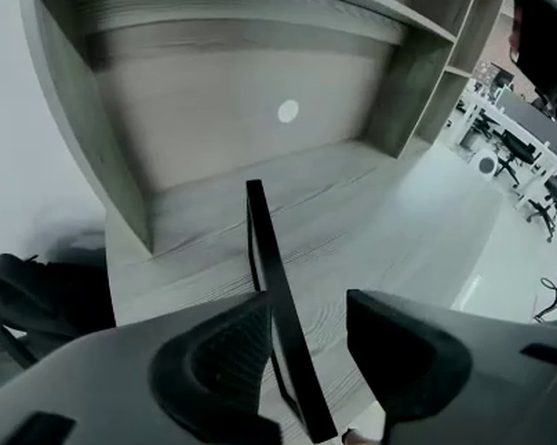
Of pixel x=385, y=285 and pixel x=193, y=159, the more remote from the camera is pixel x=193, y=159.
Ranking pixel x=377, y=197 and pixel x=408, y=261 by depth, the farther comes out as pixel x=377, y=197.
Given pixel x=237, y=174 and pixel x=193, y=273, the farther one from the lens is pixel x=237, y=174.
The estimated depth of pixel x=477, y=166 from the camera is 149.6 cm.
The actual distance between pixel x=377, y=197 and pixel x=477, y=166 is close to 214.8 cm.
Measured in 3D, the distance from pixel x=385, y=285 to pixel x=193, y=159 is 39.7 cm.
